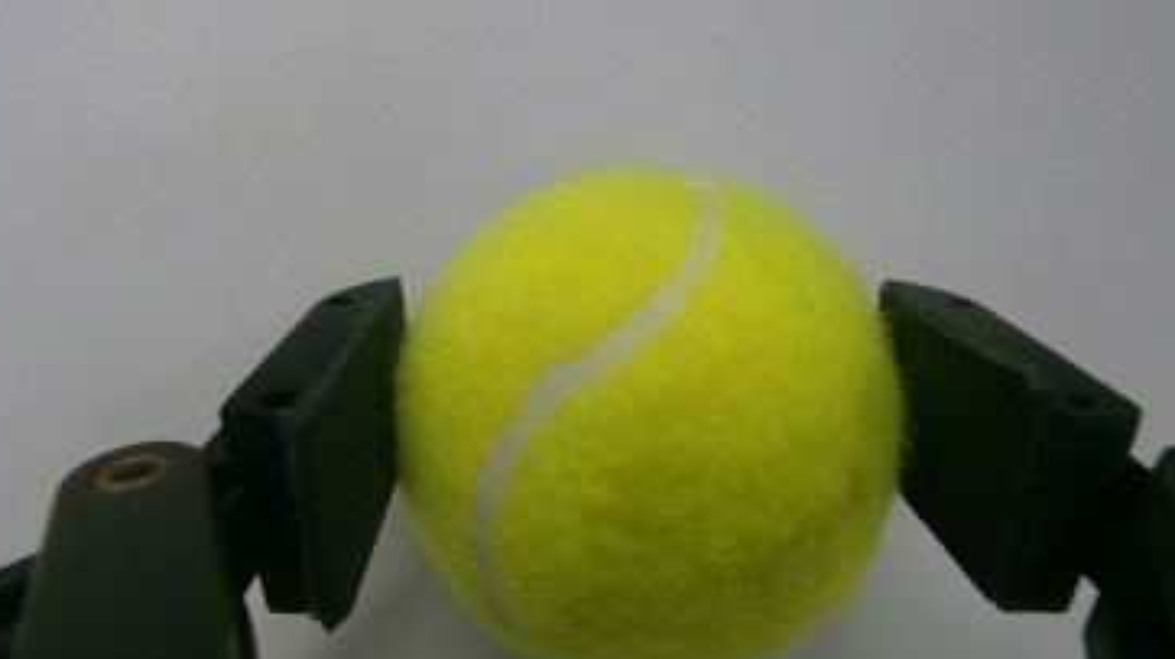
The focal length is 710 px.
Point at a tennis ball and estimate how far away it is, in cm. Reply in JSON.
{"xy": [647, 387], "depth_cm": 7.5}
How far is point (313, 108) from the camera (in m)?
0.15
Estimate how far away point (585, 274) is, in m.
0.08
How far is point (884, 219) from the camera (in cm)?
15.6
